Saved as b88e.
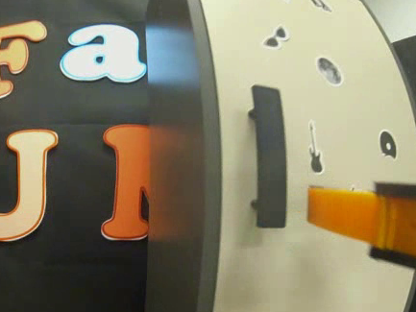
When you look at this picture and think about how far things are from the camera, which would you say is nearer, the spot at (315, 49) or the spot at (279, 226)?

the spot at (279, 226)

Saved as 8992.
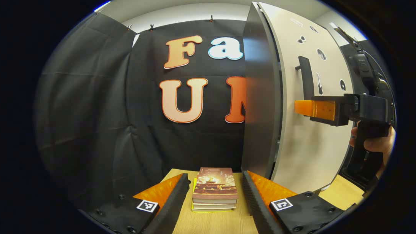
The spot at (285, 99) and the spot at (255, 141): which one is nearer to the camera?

the spot at (285, 99)

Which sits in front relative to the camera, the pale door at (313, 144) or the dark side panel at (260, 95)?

the pale door

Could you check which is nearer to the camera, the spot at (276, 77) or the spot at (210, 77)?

the spot at (276, 77)

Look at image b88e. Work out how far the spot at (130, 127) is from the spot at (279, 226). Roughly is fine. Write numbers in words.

twenty-four inches

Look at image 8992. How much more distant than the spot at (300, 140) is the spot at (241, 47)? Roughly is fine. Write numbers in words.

nineteen inches

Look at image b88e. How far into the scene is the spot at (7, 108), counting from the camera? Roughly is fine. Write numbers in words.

twenty-eight inches

